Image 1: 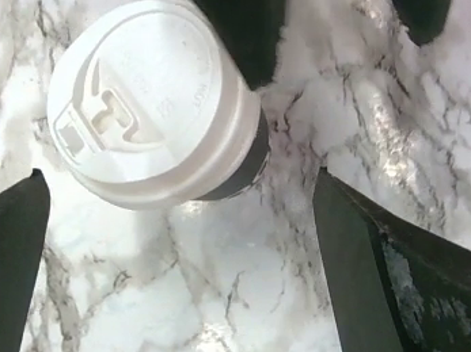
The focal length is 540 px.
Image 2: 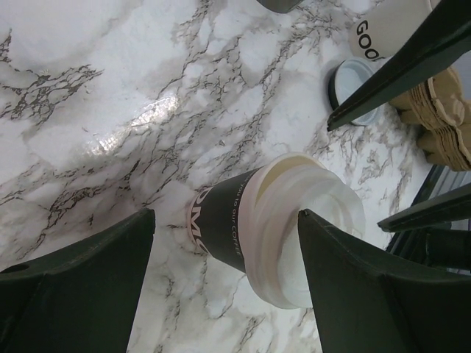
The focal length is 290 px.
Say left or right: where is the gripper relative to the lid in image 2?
left
